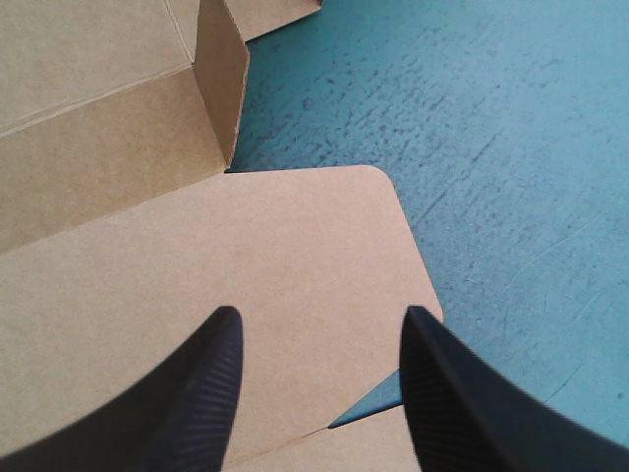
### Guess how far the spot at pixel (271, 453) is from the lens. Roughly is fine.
Roughly 0.32 metres.

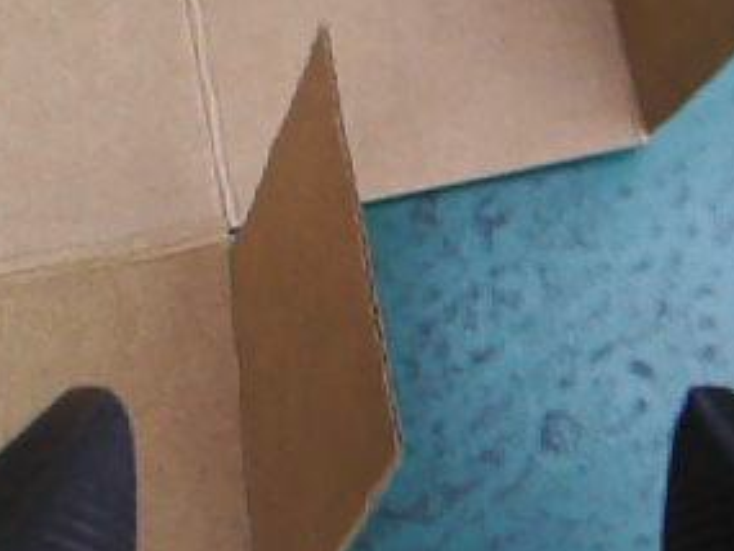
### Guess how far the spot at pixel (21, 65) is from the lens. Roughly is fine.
Roughly 0.31 metres.

